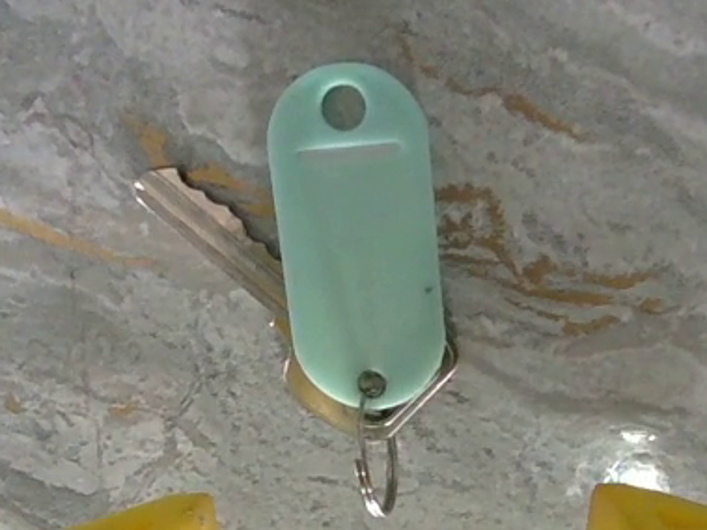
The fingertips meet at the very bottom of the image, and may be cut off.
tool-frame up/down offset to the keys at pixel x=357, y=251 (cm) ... 2.7 up
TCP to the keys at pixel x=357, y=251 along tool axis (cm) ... 2.5
